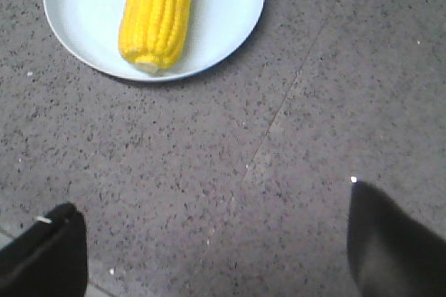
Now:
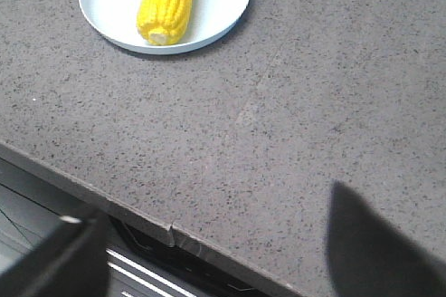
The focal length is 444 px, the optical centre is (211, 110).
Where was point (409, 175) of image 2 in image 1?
out of view
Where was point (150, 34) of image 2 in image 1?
[137, 63]
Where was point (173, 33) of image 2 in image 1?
[166, 60]
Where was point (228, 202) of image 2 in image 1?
[234, 292]
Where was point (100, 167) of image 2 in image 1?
hidden
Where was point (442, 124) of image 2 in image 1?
out of view
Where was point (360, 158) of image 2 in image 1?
hidden
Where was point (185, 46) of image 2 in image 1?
[182, 75]
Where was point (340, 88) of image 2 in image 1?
[372, 131]
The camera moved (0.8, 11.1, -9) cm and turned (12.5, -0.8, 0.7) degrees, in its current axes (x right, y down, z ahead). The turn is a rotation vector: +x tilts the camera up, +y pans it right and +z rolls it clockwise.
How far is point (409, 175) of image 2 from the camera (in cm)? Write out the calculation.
Same point in image 1: out of view, so can't triangulate
Depth ≈ 36.9 cm
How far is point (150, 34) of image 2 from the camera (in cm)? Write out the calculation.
Same point in image 1: (137, 63)
Lens distortion: small
Without the rotation = (137, 63) rotated by (-12.5, 0.8, -0.7) degrees = (143, 161)
Shift in y = 161 − 34 = 127 px
Pixels from centre = 161 − 110 = 51 px
Depth = (focal length × move down − pixels from centre × move ahead) / shift = (444 × 11.1 − 51 × (-9)) / 127 = (4928.4 − (-459)) / 127 = 5387.4 / 127 = 42.4 cm
